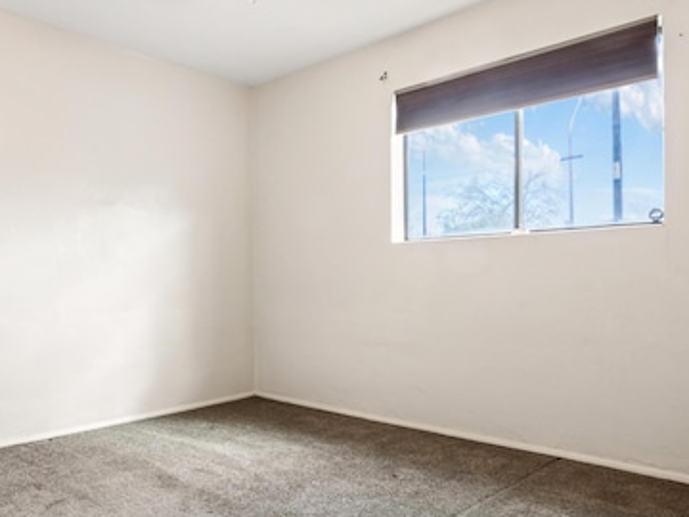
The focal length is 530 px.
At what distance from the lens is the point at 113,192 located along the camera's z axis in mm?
3549

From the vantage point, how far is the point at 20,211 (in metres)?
3.02

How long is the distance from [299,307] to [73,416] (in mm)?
1857

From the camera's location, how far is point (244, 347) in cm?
444

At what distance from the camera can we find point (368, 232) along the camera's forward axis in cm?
390

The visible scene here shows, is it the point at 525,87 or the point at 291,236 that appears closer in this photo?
the point at 525,87

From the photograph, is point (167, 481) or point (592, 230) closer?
point (167, 481)

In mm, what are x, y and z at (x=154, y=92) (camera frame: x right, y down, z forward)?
(-1422, -1226, 3832)

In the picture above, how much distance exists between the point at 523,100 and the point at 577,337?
1.36 metres

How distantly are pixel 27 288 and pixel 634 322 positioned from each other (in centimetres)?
338

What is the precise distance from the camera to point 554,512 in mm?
2373

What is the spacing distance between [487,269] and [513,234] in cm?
25

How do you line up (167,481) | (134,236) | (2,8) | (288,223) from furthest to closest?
(288,223), (134,236), (2,8), (167,481)

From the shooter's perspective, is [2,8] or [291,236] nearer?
[2,8]

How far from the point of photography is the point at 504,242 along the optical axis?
335 cm

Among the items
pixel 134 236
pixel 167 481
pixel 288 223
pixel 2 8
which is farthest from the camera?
pixel 288 223

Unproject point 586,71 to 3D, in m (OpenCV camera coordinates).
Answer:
(1.23, -0.97, 3.15)

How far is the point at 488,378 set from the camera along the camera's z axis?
11.0 ft

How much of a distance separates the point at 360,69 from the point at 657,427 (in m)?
2.81

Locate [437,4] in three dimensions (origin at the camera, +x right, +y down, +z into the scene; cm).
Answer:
(52, -150, 342)

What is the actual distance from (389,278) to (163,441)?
1844mm

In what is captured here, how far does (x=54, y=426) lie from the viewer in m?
3.10

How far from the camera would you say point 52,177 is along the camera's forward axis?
319 cm
